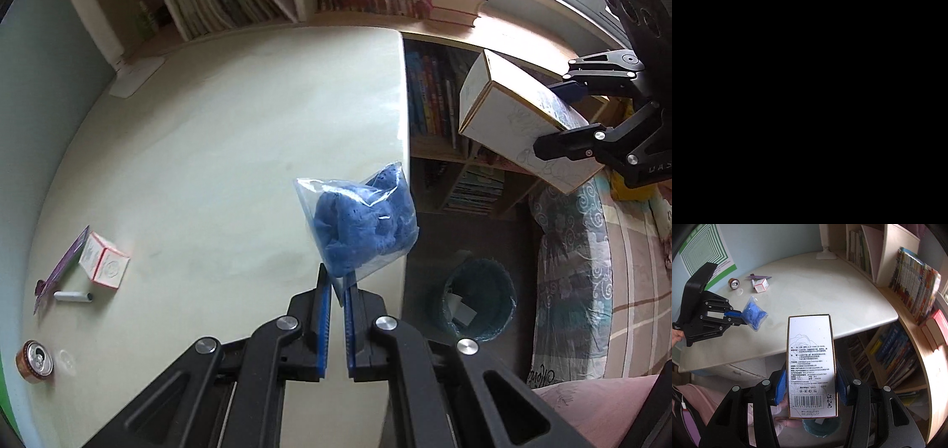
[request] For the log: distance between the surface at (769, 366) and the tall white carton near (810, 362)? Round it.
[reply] 104 centimetres.
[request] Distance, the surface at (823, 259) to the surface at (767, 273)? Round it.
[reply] 32 centimetres.
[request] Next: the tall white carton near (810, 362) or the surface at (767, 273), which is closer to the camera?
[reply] The tall white carton near (810, 362).
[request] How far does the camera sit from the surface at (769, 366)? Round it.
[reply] 100 centimetres.
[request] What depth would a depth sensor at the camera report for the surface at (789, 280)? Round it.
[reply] 38 centimetres.
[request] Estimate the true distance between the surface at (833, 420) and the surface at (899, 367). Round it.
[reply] 56 centimetres.
